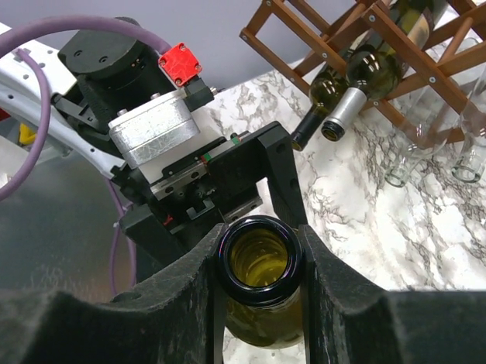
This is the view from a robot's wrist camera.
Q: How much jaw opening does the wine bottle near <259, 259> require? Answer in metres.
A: 0.027m
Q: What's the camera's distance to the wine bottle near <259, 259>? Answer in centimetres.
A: 12.7cm
